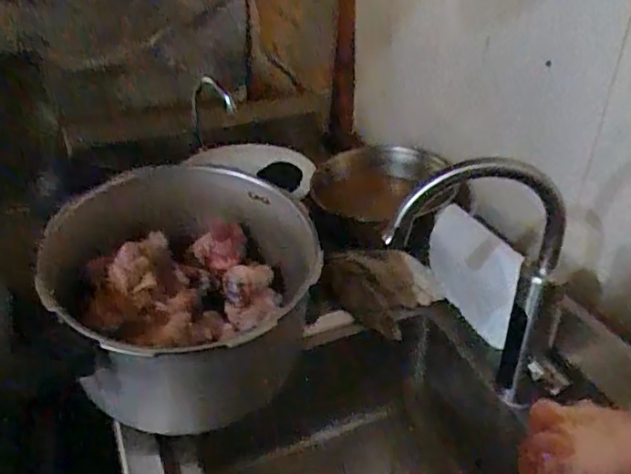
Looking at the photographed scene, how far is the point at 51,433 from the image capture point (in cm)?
81.8

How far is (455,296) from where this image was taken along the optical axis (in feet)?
3.05

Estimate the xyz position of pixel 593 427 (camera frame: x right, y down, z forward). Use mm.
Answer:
(217, 149, 452)

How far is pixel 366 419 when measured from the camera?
989 millimetres

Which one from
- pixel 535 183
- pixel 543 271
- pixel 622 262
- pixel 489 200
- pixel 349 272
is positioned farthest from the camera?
pixel 489 200

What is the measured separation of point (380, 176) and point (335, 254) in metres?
0.31

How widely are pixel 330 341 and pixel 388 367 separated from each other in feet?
0.36

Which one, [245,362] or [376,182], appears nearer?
[245,362]

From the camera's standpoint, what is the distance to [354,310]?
947mm

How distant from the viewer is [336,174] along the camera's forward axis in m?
1.19

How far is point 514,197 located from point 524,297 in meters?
0.43

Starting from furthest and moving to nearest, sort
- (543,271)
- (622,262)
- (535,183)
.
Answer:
(622,262) → (543,271) → (535,183)

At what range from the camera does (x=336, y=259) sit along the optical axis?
94.5cm

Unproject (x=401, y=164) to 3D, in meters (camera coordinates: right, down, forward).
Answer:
(0.177, -0.149, 1.179)

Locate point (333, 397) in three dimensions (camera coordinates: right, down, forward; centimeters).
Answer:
(3.1, 27.7, 98.5)

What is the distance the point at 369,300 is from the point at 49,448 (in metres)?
0.53

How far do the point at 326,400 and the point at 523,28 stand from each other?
68.1 cm

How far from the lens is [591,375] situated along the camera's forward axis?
2.363 ft

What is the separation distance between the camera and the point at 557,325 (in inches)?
27.69

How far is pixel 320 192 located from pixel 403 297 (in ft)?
1.19

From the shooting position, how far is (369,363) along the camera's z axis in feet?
3.17

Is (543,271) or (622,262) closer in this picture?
(543,271)

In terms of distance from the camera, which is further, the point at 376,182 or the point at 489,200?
the point at 376,182
